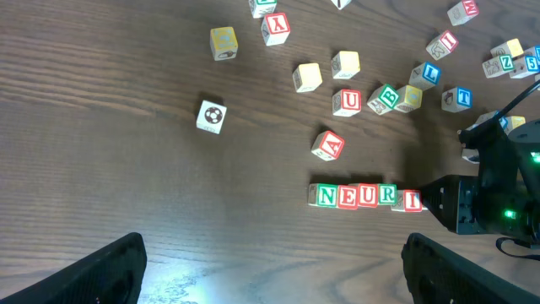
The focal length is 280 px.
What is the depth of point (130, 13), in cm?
35.7
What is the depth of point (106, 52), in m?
0.343
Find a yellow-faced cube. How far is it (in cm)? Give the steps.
Position in the image: (224, 43)
Edge pixels: (211, 45), (236, 41)
Span in the image = √((236 − 211)² + (45 − 41)²) = 25 px
Real span ≈ 3.3 cm
Distance from the camera = focal length × real span ÷ span in the image = 280 × 3.3 ÷ 25 = 37.0 cm
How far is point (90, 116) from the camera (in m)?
0.328
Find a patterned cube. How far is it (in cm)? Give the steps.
Position in the image: (329, 144)
Edge pixels: (320, 158), (335, 134)
Span in the image = √((335 − 320)² + (158 − 134)²) = 28 px
Real span ≈ 3.8 cm
Distance from the camera = focal length × real span ÷ span in the image = 280 × 3.8 ÷ 28 = 38.0 cm
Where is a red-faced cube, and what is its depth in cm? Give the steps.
Position in the image: (348, 97)
Edge pixels: (332, 103), (360, 103)
Span in the image = 360 − 332 = 28 px
Real span ≈ 3.9 cm
Distance from the camera = focal length × real span ÷ span in the image = 280 × 3.9 ÷ 28 = 39.0 cm
